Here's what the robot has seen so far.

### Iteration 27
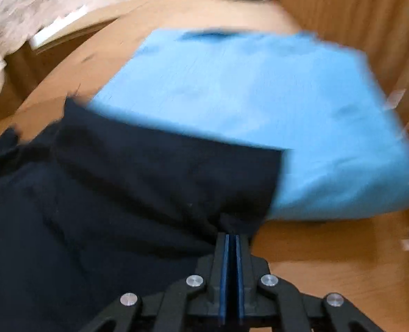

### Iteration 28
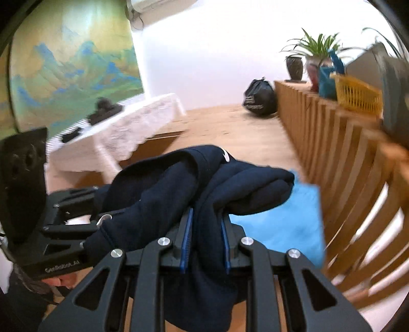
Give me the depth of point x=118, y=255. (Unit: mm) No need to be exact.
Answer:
60
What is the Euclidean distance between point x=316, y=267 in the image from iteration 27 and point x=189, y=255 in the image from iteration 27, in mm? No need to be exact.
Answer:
109
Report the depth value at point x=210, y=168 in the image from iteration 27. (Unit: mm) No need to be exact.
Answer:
146
